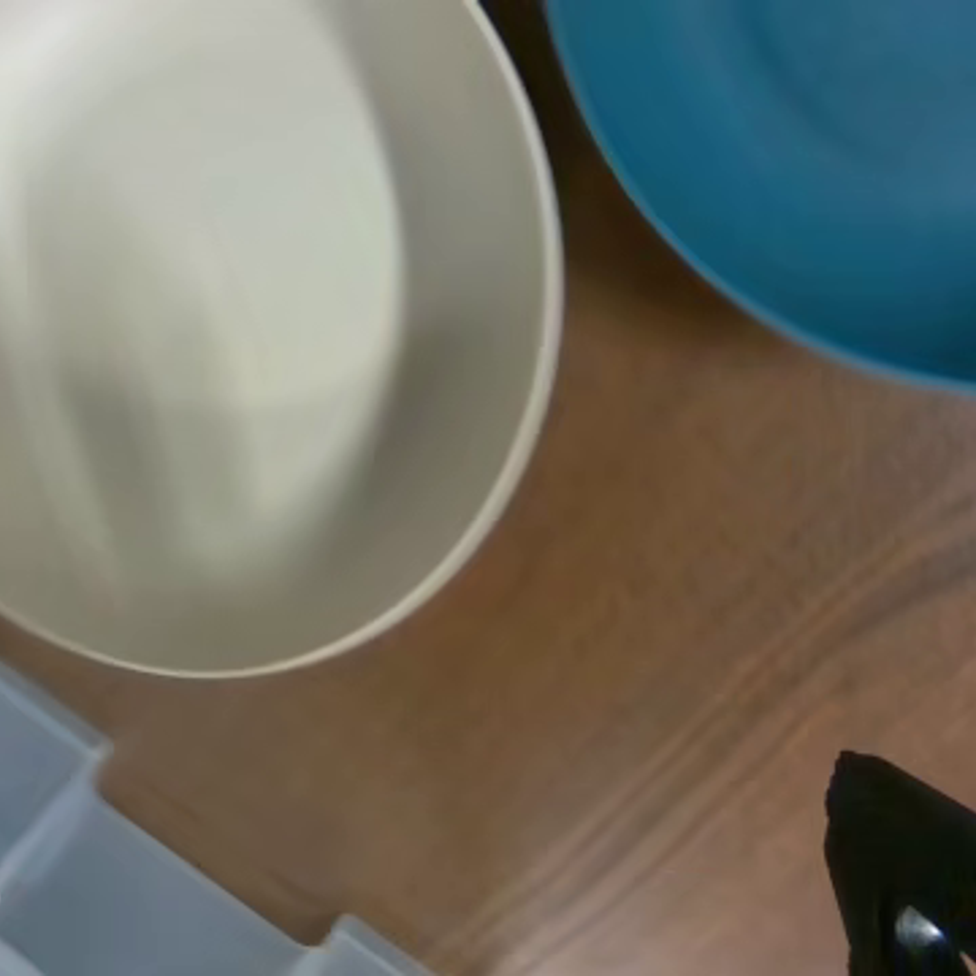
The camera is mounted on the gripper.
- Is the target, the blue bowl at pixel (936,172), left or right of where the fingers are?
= right
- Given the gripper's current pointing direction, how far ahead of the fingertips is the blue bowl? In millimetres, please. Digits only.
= 139
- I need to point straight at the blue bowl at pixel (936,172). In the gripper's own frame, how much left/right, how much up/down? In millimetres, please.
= right 129, up 54
